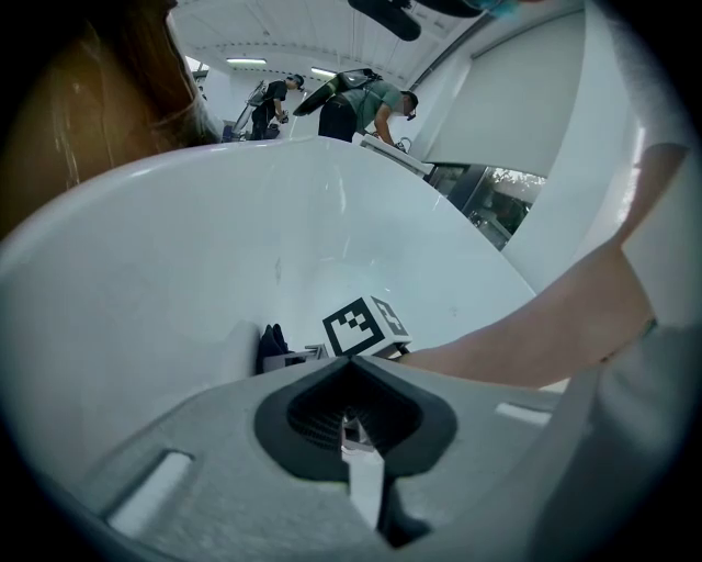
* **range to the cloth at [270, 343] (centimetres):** 22.7
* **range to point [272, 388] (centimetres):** 6.5
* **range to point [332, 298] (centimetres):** 65.1
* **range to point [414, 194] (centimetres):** 75.2
